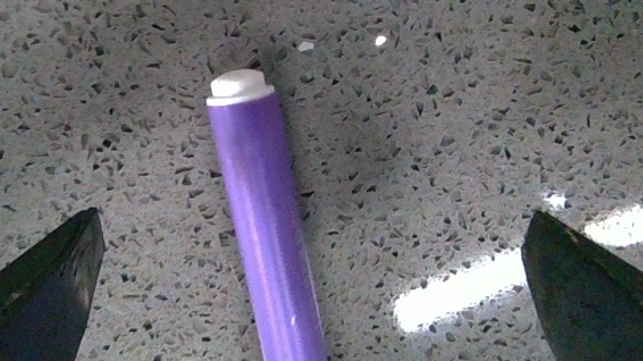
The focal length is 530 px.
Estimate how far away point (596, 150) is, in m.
0.131
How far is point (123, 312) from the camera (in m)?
0.131
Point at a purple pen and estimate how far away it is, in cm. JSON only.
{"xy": [271, 246], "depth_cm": 11.9}
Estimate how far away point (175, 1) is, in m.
0.121
